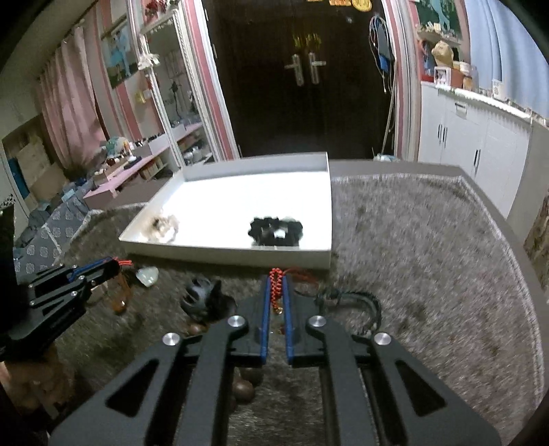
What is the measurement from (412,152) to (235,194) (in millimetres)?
1551

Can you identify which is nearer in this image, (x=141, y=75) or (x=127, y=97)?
(x=141, y=75)

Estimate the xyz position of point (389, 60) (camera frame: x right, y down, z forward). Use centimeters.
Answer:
(89.4, -128.7, 108.1)

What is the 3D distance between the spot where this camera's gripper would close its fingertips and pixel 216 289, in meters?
0.085

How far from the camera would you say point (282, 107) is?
5.191ft

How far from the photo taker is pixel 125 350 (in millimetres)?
172

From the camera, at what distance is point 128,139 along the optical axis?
1.590 m

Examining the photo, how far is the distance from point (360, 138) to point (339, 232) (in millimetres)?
1700

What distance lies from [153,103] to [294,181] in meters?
1.716

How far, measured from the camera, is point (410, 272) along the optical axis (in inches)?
7.77

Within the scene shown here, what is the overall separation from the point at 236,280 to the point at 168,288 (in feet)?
0.309

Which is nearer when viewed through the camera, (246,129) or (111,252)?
(111,252)

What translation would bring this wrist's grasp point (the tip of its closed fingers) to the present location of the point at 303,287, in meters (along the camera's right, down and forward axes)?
(0.029, 0.029, 0.087)

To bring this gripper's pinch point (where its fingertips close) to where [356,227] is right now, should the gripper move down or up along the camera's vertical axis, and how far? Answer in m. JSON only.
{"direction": "up", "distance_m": 0.034}

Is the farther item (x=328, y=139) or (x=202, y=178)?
(x=328, y=139)

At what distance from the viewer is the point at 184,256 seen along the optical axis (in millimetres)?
264

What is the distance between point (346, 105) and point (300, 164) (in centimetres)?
147.6

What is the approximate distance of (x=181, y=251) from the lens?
258mm

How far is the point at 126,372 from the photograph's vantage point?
0.043 metres

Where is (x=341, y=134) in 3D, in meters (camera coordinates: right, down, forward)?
(0.576, -0.787, 1.646)

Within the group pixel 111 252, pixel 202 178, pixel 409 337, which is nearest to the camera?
pixel 409 337

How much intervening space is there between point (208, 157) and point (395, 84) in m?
2.020

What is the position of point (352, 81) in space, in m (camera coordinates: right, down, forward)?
(0.621, -1.149, 1.314)

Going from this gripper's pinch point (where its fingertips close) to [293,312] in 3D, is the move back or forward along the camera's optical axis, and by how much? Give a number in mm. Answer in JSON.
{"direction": "back", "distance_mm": 42}

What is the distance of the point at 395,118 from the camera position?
4.620ft

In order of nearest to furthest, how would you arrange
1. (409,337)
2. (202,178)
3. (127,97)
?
(409,337) → (202,178) → (127,97)

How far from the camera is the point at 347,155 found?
176.3 centimetres
